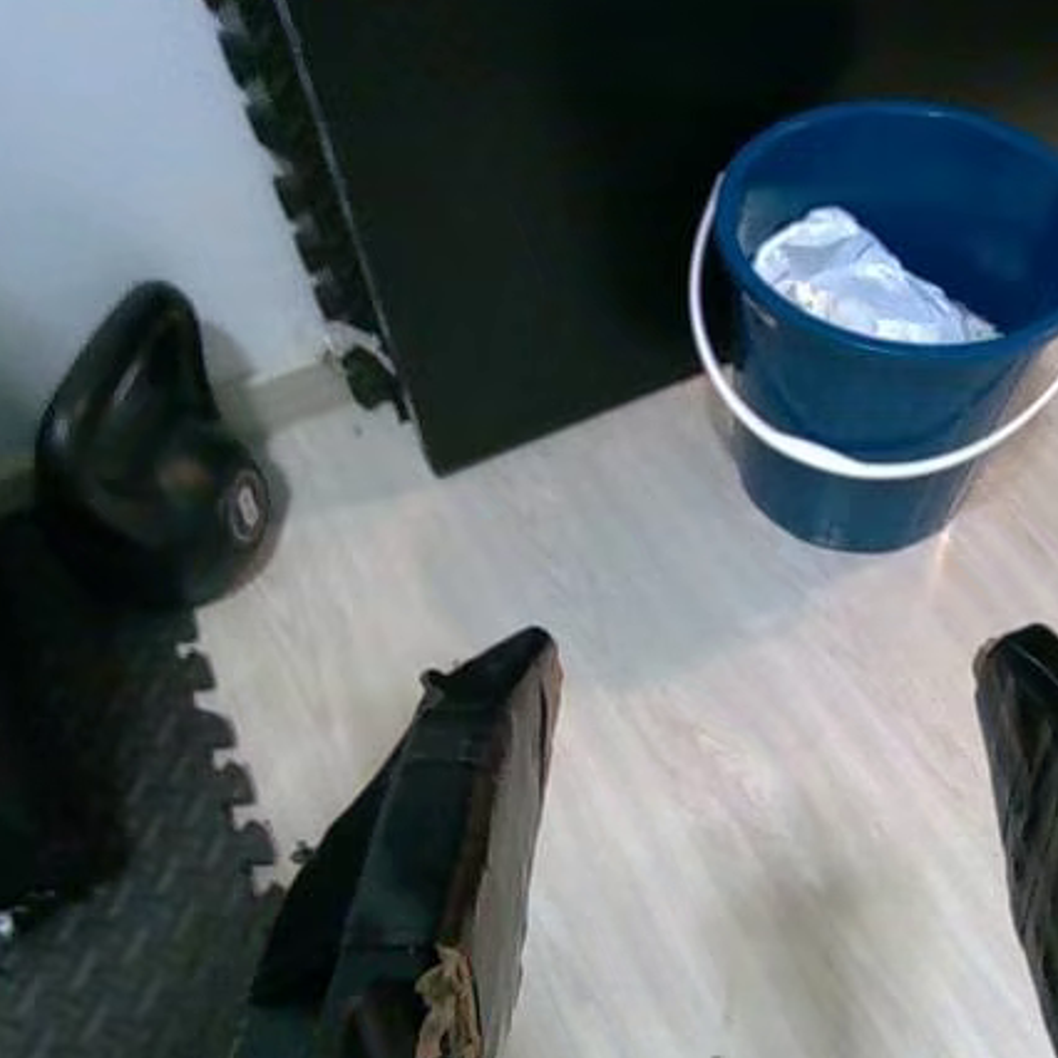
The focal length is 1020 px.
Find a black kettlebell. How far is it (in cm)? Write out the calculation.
Position in the image: (147, 458)
Endpoints: (87, 344), (197, 600)
Size in pixels = sqrt((197 - 87)^2 + (600 - 344)^2) = 279 px
True size: about 22.1 cm
Distance from the camera = focal length * true size / size in pixels = 1020 * 22.1 / 279 = 80.8 cm
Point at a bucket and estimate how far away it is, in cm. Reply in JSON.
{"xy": [915, 309], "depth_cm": 85.8}
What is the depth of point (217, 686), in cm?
82.5
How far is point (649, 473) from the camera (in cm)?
95.0
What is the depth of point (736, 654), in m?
0.846
